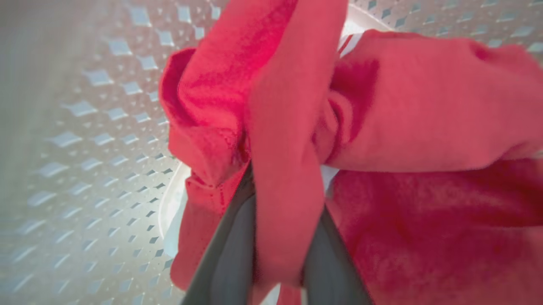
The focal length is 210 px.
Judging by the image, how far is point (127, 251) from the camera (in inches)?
4.54

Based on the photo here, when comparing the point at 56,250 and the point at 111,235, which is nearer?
the point at 56,250

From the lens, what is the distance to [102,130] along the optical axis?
7.7 centimetres

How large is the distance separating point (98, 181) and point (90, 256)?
4.0 cm

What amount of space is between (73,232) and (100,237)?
1.7cm

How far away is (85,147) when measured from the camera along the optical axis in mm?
73

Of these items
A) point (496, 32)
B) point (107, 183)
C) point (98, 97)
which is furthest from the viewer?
point (496, 32)

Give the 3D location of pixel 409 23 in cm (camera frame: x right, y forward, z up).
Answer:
(9.5, 14.1, 8.4)

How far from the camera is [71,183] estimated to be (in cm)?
7.4

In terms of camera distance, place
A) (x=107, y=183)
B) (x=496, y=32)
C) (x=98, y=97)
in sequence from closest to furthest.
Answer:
(x=98, y=97)
(x=107, y=183)
(x=496, y=32)

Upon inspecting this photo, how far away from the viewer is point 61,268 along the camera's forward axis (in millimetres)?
80

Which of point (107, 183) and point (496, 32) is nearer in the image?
point (107, 183)

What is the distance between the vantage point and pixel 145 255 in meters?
0.129

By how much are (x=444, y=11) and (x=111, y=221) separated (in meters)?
0.223

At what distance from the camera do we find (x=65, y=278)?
8.1cm

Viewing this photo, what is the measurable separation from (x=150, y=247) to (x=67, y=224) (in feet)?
0.217

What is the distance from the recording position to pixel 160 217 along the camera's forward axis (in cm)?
14.2

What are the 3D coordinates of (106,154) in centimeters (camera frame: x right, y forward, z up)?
(-6.8, 8.3, -0.4)

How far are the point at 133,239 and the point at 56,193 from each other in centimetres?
6.4

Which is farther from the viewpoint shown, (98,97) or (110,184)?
(110,184)

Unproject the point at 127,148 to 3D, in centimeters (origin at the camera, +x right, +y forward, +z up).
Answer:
(-6.5, 9.1, -0.2)

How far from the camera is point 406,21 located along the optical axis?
0.463 ft
